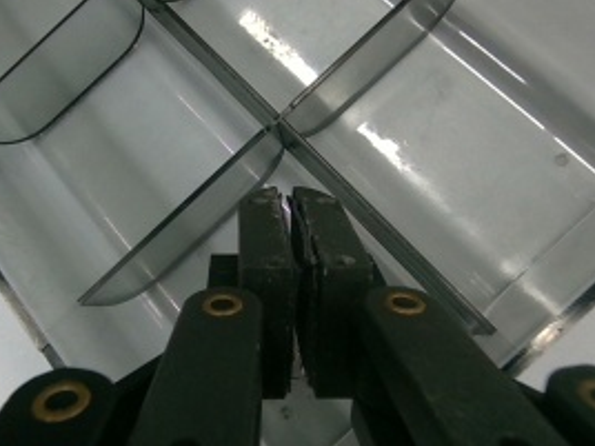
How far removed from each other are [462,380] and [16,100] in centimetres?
12.4

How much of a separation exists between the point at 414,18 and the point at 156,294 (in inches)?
3.65

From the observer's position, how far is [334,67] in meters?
0.102

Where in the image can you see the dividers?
(220, 209)

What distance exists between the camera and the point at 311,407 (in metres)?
0.114

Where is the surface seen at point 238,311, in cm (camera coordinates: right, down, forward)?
(-0.8, 1.2, 6.5)

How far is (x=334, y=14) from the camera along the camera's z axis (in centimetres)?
13.2

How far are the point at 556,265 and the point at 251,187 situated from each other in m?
0.073

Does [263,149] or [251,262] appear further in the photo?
[263,149]

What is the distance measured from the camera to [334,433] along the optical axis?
112 mm

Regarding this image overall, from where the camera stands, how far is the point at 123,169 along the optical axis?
0.430 ft

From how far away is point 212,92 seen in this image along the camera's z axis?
0.132 metres

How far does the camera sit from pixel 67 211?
131 mm

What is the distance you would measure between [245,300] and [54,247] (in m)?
0.088

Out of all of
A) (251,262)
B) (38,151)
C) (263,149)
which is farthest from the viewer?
(38,151)

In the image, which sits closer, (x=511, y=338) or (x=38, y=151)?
(x=511, y=338)

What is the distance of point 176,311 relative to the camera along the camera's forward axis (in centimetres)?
12.3

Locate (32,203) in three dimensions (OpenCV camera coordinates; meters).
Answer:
(-0.077, -0.006, 0.133)
